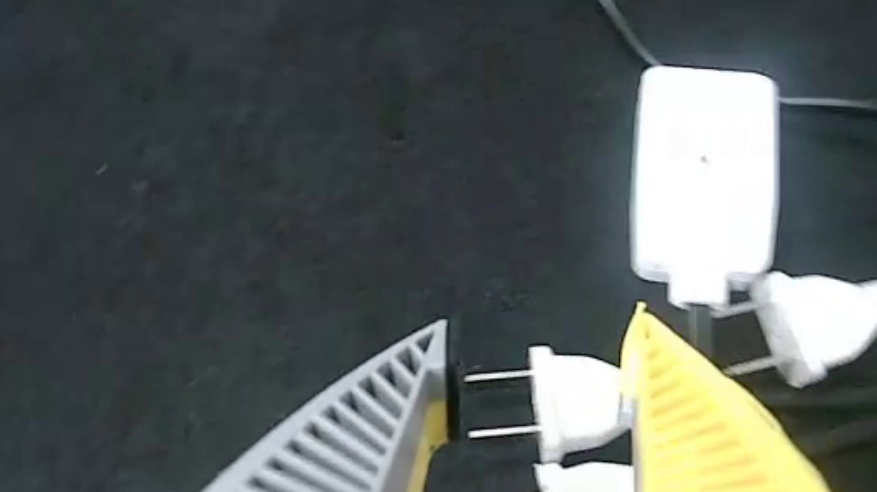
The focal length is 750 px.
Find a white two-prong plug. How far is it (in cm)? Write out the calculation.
Position in the image: (578, 402)
Edge pixels: (546, 347), (549, 461)
Size in pixels = √((549 − 546)² + (461 − 347)²) = 114 px
True size ≈ 2.3 cm
Distance = focal length × true size ÷ size in pixels = 750 × 2.3 ÷ 114 = 15.1 cm
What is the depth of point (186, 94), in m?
0.204
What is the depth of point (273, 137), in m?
0.197
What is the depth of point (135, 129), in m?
0.200
